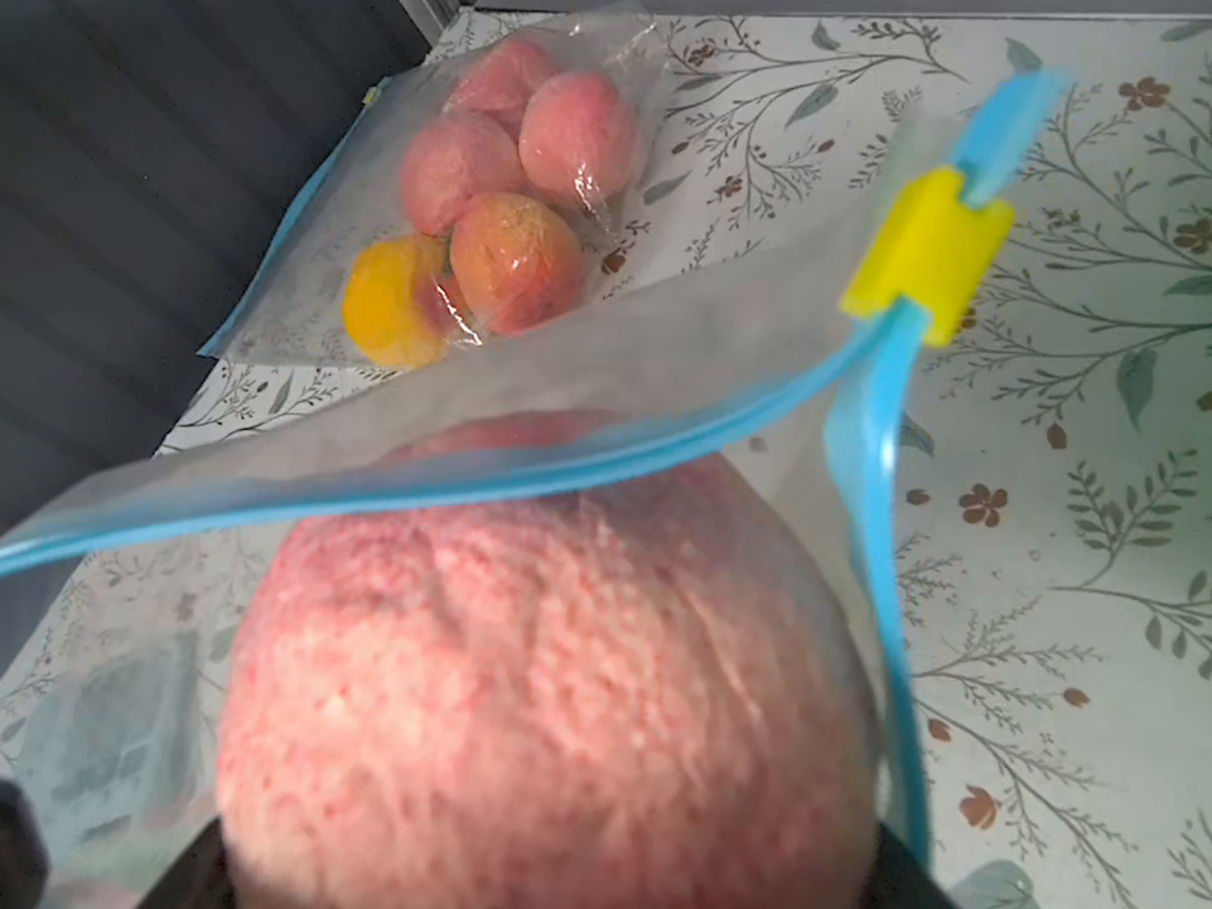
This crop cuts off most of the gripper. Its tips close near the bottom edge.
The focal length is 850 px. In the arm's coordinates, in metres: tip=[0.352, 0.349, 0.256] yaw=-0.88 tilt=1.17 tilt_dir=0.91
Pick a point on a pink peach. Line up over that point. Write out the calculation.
Pink peach: at (535, 767)
Spot straight below the gripper: (561, 864)
Error right in the picture ≈ 0.010 m (measured parallel to the ground, though from here the point appears left of the landing spot)
Error up in the picture ≈ 0.003 m
Picture right, in the arm's axes = (cos(yaw), sin(yaw)) = (cos(-0.88), sin(-0.88)) = (0.637, -0.771)
Picture up, in the arm's axes = (-sin(yaw), cos(yaw)) = (0.771, 0.637)
Move = error right * picture right + error up * picture up = 0.010 * (0.637, -0.771) + 0.003 * (0.771, 0.637) = (0.009, -0.006) m
Target = tip + move = (0.352, 0.349) + (0.009, -0.006) = (0.361, 0.343) m
Length of the move = sqrt(0.009^2 + (-0.006)^2) = 0.011 m
Lined up to begin with (within 0.02 m)? 0.011 < 0.02, so yes
